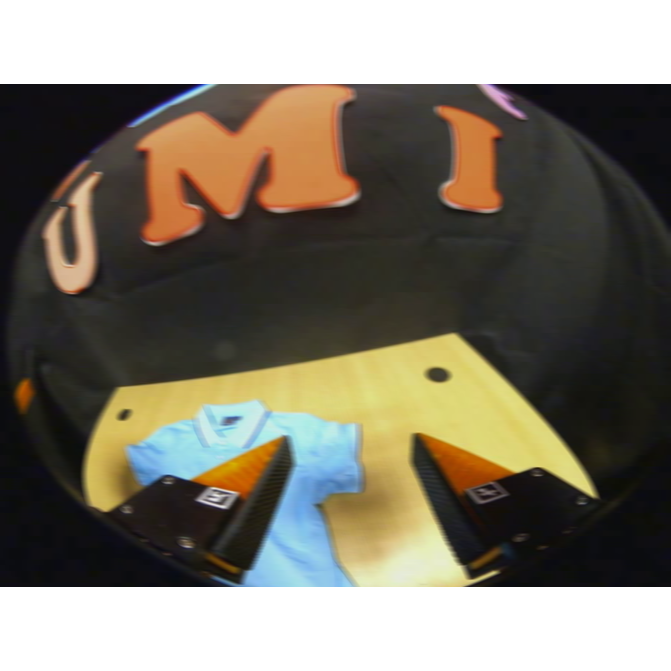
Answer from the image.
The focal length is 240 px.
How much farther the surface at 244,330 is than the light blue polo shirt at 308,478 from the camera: 0.178 meters.
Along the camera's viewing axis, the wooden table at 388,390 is 0.452 meters out.
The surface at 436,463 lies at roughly 0.094 meters from the camera.
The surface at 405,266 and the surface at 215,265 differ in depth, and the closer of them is the surface at 215,265.
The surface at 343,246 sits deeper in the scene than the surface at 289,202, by 0.072 meters.
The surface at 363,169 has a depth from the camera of 0.253 meters.
